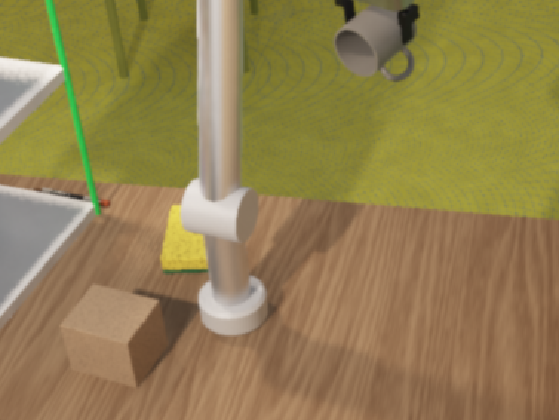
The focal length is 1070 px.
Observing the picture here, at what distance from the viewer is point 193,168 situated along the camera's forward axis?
2.878 meters

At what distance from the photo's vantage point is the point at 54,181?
5.066 ft

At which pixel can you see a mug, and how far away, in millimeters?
(381, 40), 1577 millimeters

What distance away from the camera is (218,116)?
1124mm

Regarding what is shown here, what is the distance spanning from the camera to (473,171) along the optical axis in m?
2.766

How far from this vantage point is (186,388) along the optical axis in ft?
3.931

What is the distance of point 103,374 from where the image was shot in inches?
47.77
